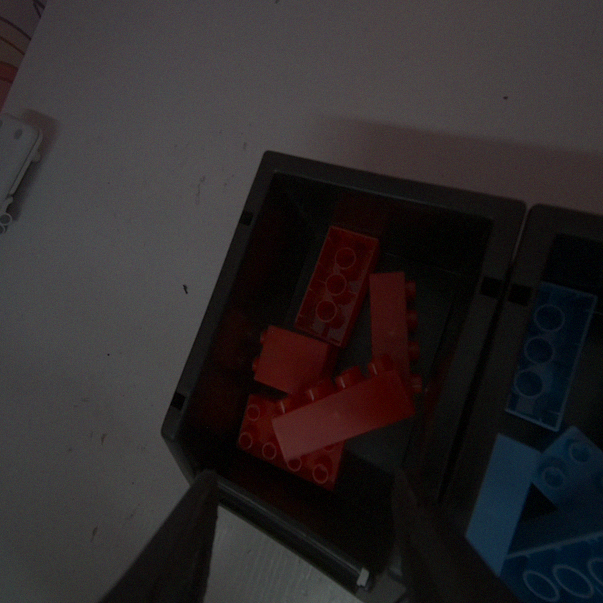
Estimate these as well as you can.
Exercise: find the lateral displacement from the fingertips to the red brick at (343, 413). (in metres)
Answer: 0.021 metres to the right.
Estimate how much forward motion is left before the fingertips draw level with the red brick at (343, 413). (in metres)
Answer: About 0.051 metres.
